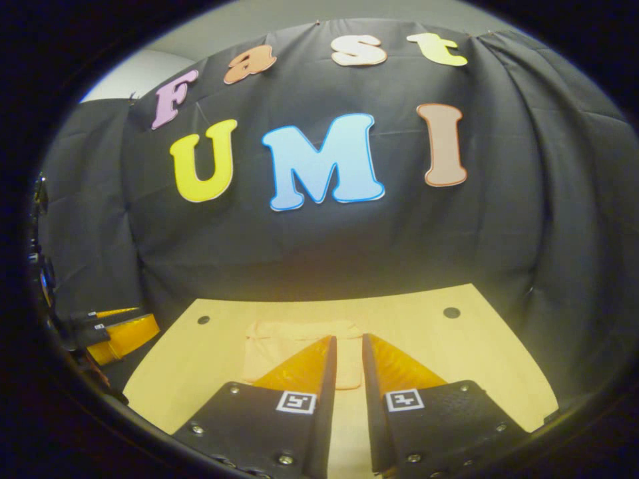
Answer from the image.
Compute the depth of the table at pixel (453, 359) in camera coordinates. Give it in inches. 7.1
Tell me the distance from the camera to the surface at (242, 222). Give it in inches. 13.8
camera to the surface at (267, 213) longer than camera to the shirt at pixel (273, 346)? (Y/N) Y
I want to know how far the surface at (349, 394) is from the table at pixel (453, 359). Give it in inches. 5.2
